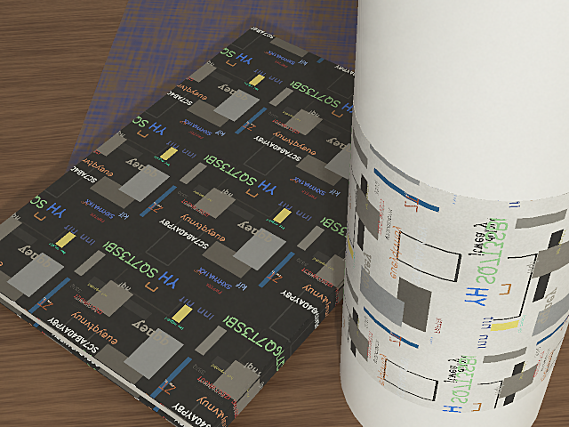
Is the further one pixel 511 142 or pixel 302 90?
pixel 302 90

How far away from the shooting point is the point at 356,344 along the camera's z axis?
0.375m

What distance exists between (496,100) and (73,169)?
0.955 feet

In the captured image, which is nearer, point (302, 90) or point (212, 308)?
point (212, 308)

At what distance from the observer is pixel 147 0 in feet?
2.019

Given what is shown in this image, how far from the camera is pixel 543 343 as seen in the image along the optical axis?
346 mm

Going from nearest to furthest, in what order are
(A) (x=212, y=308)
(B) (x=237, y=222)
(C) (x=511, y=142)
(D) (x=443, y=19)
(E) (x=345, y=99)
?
1. (D) (x=443, y=19)
2. (C) (x=511, y=142)
3. (A) (x=212, y=308)
4. (B) (x=237, y=222)
5. (E) (x=345, y=99)

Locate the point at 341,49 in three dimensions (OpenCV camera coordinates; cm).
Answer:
(3.4, -9.8, 57.9)

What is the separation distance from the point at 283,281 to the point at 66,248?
10.5 cm

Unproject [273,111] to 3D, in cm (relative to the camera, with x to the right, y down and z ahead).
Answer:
(-0.6, -5.5, 52.4)

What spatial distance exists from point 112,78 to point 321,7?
5.52 inches

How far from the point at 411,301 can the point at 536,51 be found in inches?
4.42

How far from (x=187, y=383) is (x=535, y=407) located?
14.3cm

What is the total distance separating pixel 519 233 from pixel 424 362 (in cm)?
7.6

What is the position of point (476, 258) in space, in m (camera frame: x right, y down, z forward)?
(0.059, 0.014, 0.300)

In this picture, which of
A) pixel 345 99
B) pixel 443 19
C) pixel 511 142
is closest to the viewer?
pixel 443 19

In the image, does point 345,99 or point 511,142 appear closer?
point 511,142

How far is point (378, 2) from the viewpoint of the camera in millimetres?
262

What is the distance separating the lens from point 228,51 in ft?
1.838

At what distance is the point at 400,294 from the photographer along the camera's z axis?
32.8 cm

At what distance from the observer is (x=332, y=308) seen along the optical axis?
0.445m

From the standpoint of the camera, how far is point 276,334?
0.423 metres

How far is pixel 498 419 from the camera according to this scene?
373 millimetres
